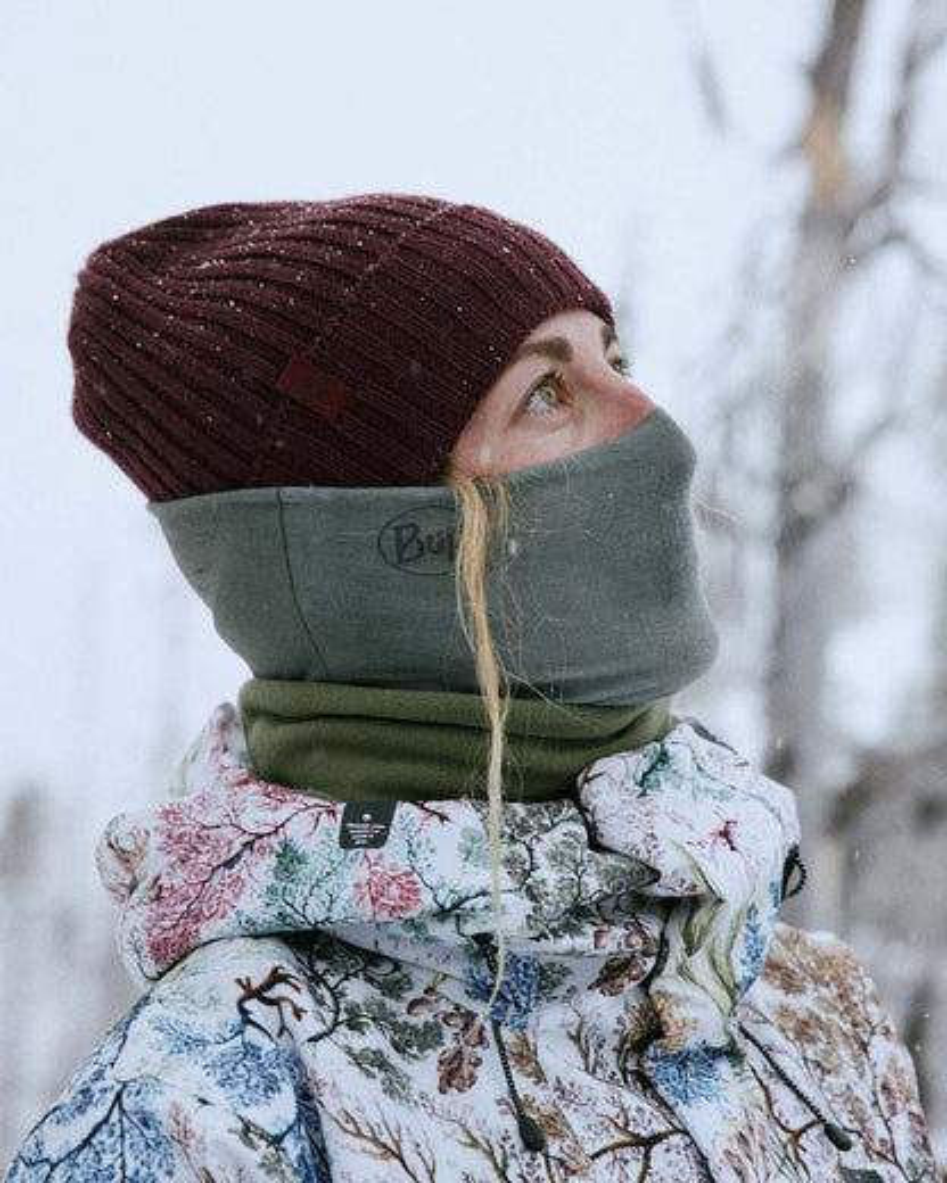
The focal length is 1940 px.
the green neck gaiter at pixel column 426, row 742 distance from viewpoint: 82.2 centimetres
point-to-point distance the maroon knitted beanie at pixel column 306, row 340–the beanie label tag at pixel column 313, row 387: 2.2 centimetres
